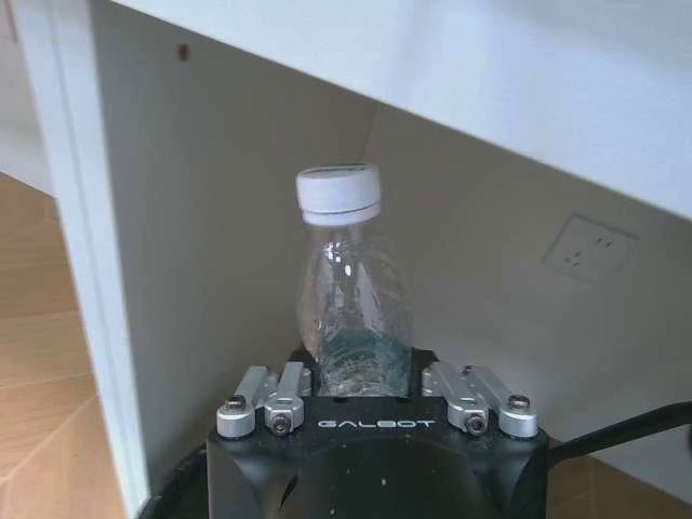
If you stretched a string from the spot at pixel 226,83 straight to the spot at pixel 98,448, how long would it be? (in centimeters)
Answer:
approximately 59.9 cm
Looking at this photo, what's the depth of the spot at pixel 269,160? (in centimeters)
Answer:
approximately 34.2 cm
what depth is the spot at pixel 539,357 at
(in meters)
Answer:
approximately 0.708 m
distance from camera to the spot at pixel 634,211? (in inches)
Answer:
approximately 21.1 in
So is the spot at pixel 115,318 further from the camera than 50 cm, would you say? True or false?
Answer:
false
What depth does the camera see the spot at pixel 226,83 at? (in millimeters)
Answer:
approximately 243 mm
